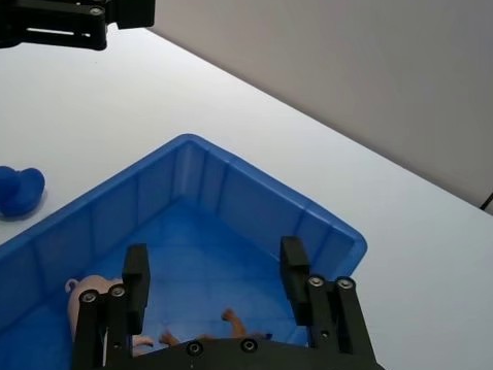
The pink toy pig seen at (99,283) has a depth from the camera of 289 mm.
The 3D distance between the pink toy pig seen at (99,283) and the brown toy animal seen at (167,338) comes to 64 mm.
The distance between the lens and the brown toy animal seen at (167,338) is 295 mm.
